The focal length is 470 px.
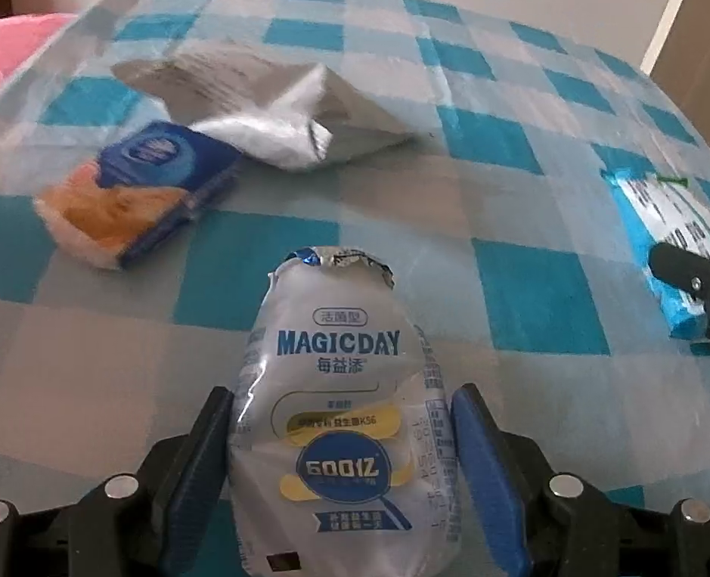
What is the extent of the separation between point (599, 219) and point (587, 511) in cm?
19.2

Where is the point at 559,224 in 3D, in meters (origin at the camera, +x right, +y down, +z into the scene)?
(0.100, -0.031, 0.211)

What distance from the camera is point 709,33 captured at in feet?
2.469

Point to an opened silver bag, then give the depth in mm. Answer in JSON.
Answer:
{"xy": [277, 111], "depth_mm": 182}

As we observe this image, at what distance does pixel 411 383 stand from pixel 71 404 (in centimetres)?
10.3

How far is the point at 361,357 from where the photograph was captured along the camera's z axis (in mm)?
112

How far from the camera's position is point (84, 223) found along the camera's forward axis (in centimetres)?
14.5

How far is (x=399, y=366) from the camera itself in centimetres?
11.5

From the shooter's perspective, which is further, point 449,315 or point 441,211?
point 441,211

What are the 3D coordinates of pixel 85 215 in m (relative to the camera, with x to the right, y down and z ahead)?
(-0.098, -0.026, 0.146)

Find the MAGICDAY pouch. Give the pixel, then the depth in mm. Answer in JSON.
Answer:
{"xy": [341, 436], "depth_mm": 102}

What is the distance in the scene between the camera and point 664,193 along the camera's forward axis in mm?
192

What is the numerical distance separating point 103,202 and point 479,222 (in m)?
0.156

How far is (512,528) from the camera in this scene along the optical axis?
71 millimetres

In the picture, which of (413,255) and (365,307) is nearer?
(365,307)

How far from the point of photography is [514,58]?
0.338 metres

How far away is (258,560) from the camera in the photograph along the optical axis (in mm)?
90

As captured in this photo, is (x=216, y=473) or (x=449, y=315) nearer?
(x=216, y=473)

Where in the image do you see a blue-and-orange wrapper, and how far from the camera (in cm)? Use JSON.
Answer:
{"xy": [141, 194], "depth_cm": 15.6}

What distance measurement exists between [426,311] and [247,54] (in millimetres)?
144
